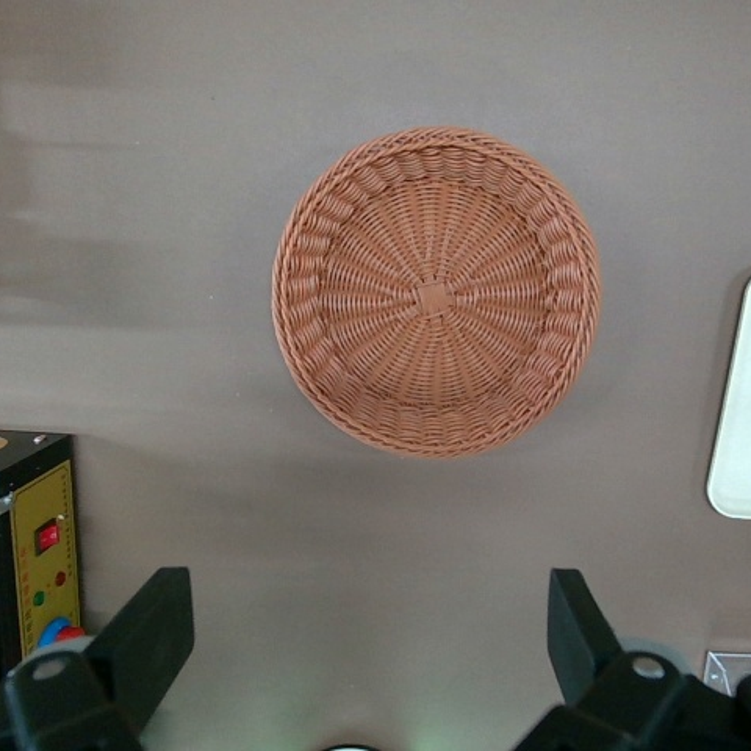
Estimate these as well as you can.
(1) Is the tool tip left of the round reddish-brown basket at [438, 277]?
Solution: Yes.
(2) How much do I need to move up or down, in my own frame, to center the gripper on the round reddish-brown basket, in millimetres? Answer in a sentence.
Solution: In the tool frame, the up-or-down offset from the tool line to the round reddish-brown basket is 83 millimeters up.
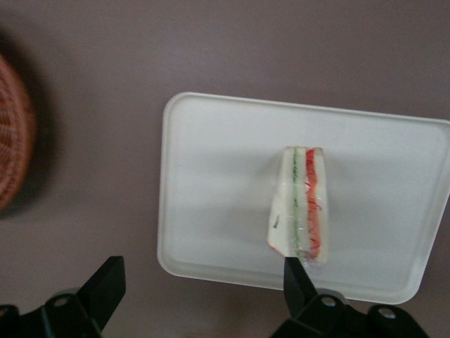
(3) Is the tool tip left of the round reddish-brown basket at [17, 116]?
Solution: No.
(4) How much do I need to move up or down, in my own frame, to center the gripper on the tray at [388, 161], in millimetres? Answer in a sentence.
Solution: In the tool frame, the up-or-down offset from the tool line to the tray is 35 millimeters up.
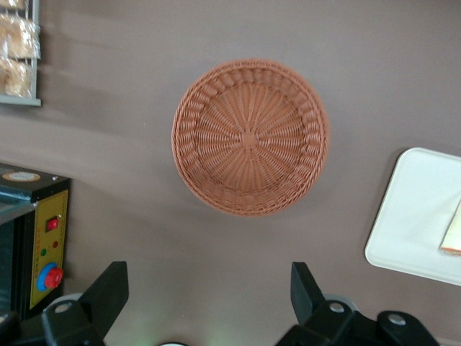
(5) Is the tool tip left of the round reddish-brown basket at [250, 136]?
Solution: Yes.
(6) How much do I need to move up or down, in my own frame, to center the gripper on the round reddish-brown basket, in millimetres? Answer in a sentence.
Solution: In the tool frame, the up-or-down offset from the tool line to the round reddish-brown basket is 65 millimeters up.
